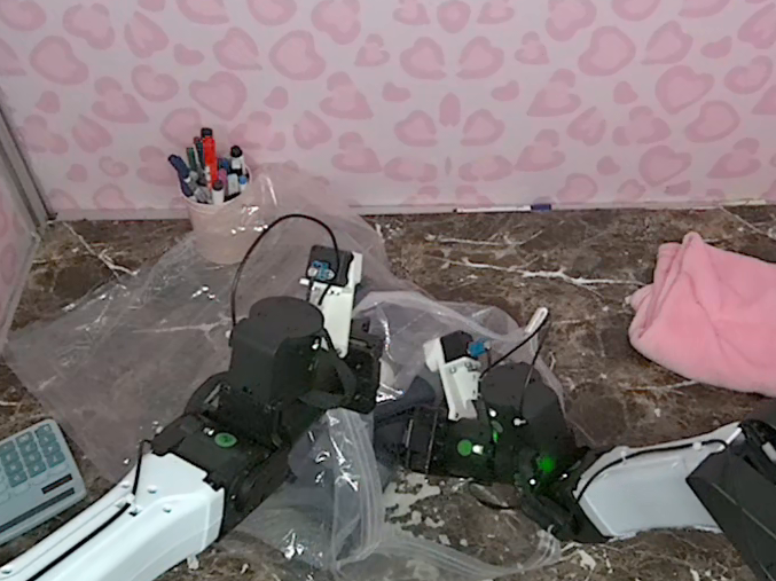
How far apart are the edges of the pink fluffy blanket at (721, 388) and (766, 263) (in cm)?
19.0
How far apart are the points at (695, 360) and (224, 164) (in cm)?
63.6
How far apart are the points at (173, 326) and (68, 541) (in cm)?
61.6
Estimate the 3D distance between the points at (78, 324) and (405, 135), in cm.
49.9
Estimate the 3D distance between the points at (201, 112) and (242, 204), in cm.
14.9
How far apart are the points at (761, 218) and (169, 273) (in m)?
0.827
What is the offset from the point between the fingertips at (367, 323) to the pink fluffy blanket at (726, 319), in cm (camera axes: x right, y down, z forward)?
43.4, 0.5, 22.2
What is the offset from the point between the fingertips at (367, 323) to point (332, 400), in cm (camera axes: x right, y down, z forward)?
-2.0, 5.4, -15.7
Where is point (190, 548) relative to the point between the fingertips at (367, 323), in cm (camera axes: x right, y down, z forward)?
-10.5, 13.7, -27.0
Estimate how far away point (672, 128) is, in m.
1.172
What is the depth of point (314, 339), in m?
0.639
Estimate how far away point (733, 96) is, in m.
1.129
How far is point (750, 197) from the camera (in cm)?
127.5
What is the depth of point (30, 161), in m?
1.203
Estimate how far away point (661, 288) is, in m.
1.088
